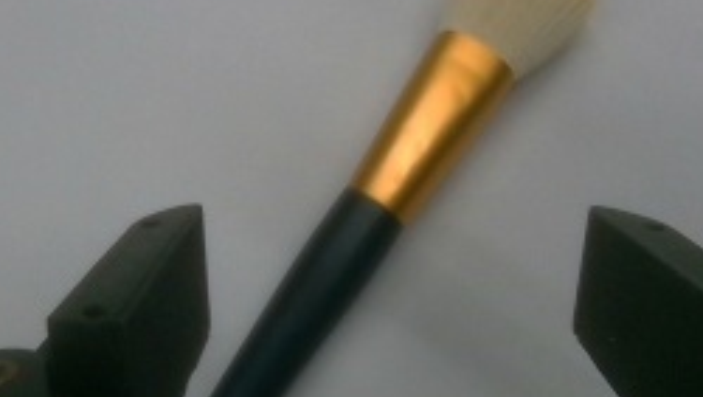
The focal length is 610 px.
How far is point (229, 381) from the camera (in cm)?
13.7
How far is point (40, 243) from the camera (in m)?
0.158
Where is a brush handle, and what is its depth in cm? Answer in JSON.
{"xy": [355, 235], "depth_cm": 13.9}
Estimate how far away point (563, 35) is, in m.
0.152
